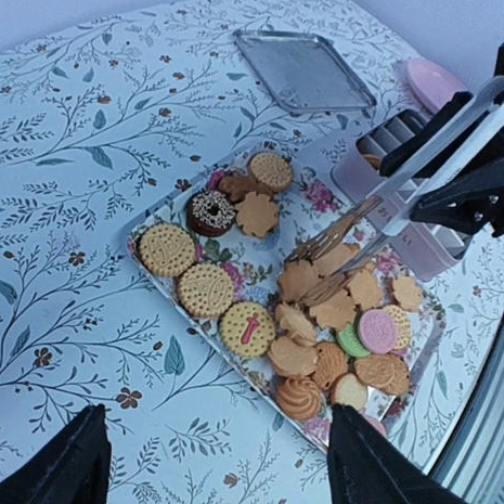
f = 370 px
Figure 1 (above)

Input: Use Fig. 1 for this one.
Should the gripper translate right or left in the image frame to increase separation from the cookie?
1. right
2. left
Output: 1.
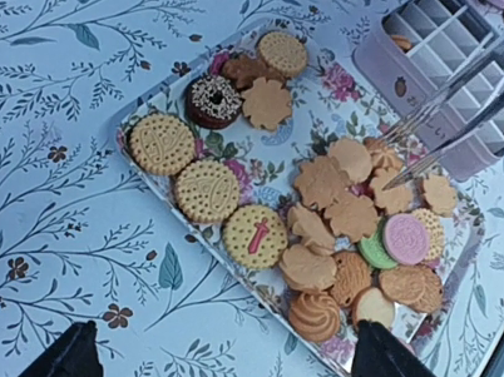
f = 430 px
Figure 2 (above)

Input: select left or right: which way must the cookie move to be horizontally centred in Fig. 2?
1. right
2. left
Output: 1.
